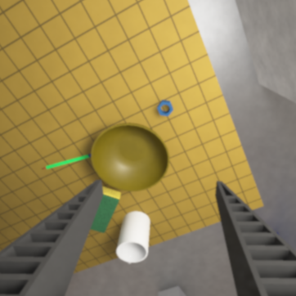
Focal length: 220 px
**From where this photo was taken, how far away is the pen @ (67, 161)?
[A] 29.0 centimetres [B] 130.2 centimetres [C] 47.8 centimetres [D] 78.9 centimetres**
C

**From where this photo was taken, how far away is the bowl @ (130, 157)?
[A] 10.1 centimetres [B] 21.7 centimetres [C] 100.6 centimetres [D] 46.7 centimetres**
D

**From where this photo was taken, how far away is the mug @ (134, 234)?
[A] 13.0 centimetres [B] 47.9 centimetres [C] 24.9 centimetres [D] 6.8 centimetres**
B

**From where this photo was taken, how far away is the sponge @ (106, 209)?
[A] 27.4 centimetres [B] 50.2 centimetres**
B

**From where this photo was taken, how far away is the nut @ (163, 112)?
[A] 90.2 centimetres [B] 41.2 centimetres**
B

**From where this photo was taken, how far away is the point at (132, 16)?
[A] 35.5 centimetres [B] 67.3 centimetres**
A

